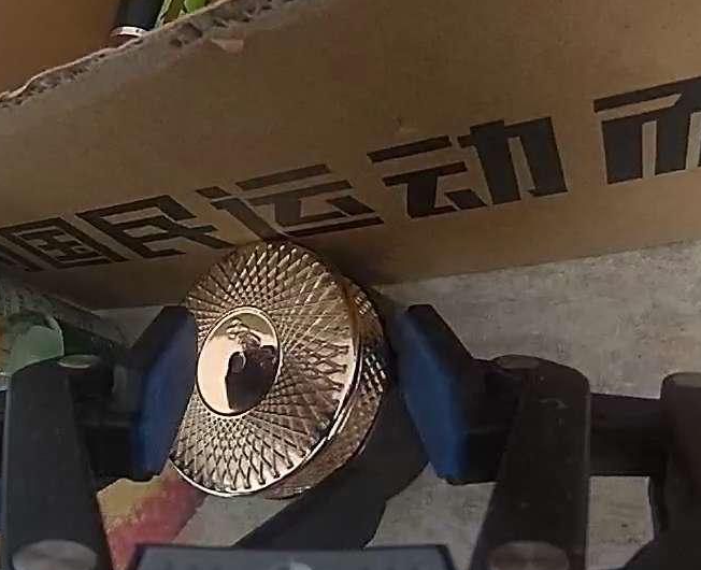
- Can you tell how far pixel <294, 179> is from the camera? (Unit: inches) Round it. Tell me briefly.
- In camera coordinates, pixel <294, 179> has a depth of 6 in.
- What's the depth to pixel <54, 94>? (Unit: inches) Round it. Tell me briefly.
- From the viewpoint of this photo, pixel <54, 94> is 5 in away.
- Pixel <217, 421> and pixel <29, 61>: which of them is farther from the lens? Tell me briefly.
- Between pixel <29, 61> and pixel <217, 421>, the one that lies farther from the camera is pixel <29, 61>.
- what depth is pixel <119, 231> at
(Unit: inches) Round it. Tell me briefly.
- Pixel <119, 231> is at a depth of 7 in.
